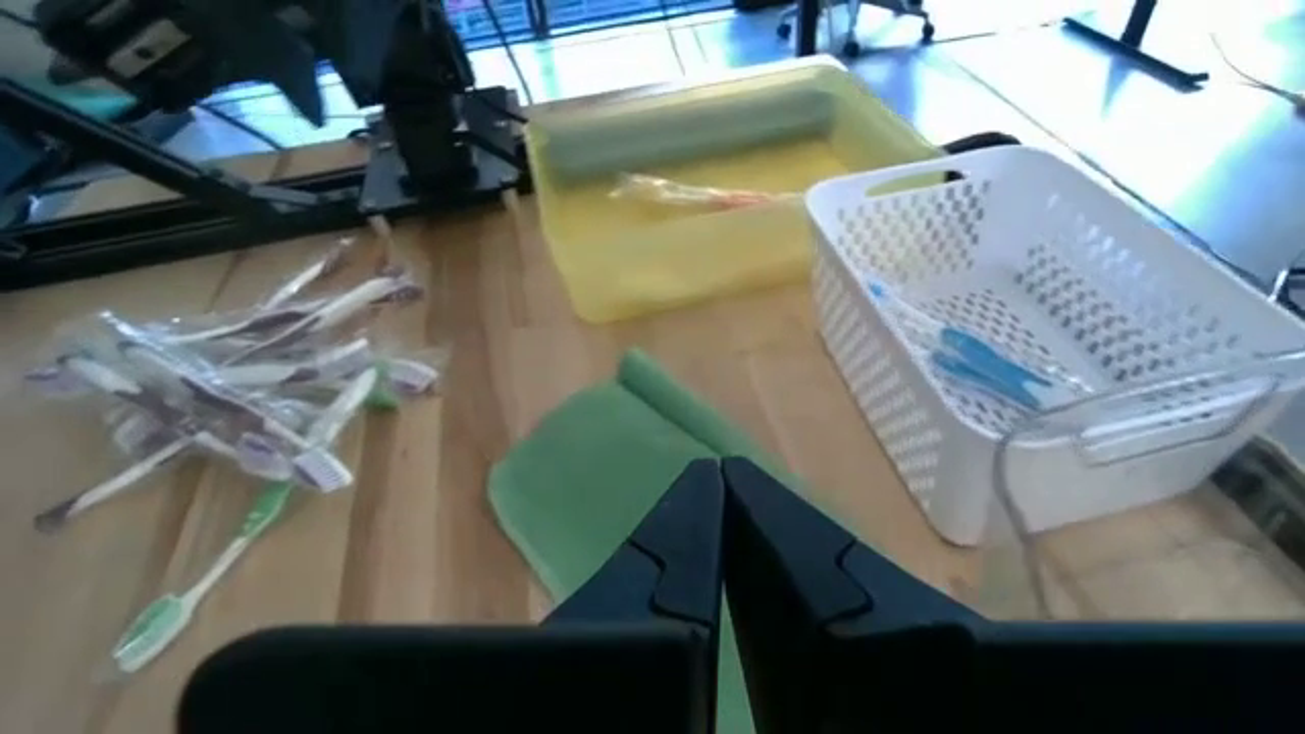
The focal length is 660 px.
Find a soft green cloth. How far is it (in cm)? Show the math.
Position in the image: (586, 472)
Edge pixels: (527, 558), (716, 416)
Apparent size = sqrt((716 - 527)^2 + (558 - 416)^2) = 236 px
Real size: about 11.3 cm
Distance = focal length * real size / apparent size = 660 * 11.3 / 236 = 31.6 cm
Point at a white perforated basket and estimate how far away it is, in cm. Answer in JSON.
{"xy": [1022, 253], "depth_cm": 39.4}
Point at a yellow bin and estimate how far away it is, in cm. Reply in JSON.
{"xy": [771, 129], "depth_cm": 54.4}
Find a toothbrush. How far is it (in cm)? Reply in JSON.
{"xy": [160, 622], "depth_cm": 28.6}
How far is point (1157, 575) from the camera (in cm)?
27.2
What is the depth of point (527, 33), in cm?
323.6
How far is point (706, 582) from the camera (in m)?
0.064
